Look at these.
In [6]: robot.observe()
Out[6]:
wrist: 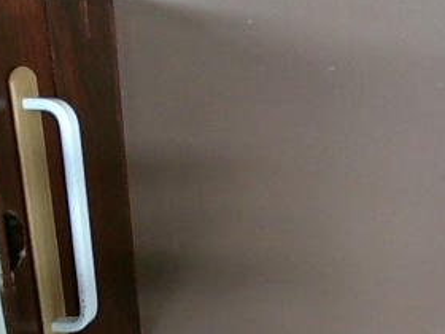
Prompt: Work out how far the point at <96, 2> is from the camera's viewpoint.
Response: 55.4 cm

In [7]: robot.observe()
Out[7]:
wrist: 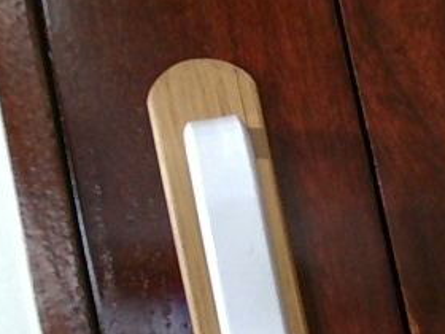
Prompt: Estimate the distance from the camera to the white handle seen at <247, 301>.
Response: 13.4 cm

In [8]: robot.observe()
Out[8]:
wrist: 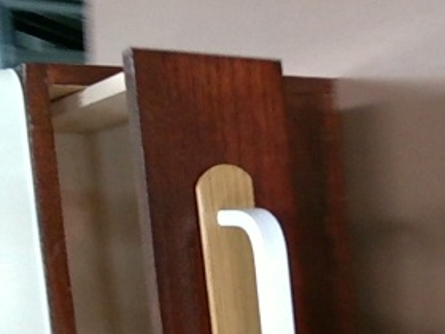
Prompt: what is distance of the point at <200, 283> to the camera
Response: 27.4 cm

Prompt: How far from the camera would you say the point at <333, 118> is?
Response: 42.8 cm

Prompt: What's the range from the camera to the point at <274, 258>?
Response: 25.7 cm

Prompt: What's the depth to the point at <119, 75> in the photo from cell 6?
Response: 59.4 cm

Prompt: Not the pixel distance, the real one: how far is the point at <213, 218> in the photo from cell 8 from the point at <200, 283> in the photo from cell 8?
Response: 2.9 cm

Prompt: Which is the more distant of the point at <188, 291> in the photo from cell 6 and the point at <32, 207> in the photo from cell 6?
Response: the point at <188, 291> in the photo from cell 6

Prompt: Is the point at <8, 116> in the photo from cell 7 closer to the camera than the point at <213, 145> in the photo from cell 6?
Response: yes

